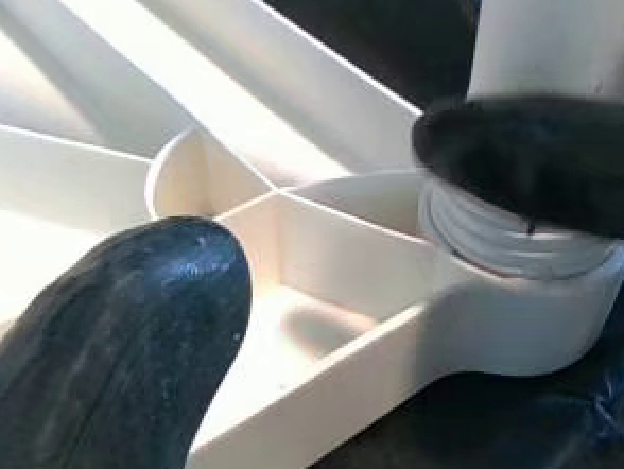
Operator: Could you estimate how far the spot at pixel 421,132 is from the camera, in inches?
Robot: Approximately 7.3 in.
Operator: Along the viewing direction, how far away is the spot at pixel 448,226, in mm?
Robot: Its depth is about 193 mm.
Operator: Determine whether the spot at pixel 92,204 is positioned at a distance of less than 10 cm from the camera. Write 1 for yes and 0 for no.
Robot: 0
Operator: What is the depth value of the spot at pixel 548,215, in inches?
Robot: Estimated at 6.7 in.
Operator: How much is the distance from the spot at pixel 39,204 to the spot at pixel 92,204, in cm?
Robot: My estimate is 1.4 cm.
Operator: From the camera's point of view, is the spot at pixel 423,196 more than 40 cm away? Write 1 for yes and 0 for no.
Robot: 0
